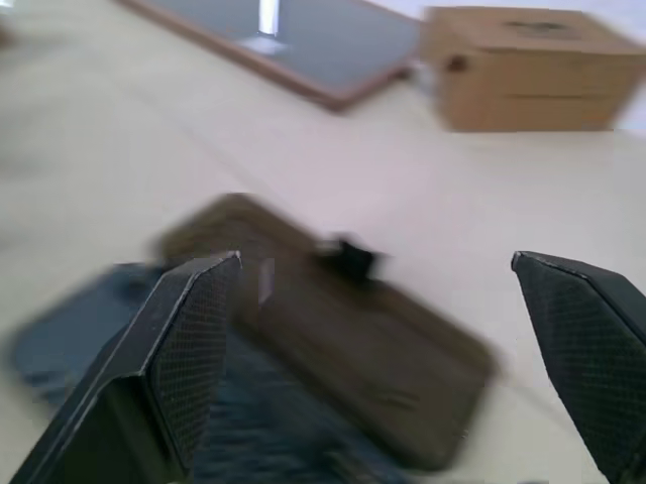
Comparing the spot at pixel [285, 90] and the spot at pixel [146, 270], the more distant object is the spot at pixel [285, 90].
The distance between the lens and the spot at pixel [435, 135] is 39.5 cm.
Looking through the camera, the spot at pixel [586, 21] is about 43.7 cm away.
